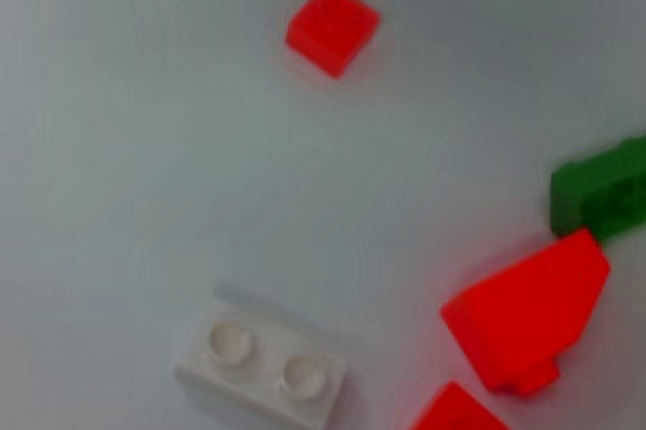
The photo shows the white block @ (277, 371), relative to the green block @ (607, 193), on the left.
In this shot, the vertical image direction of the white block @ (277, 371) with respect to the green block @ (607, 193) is down.
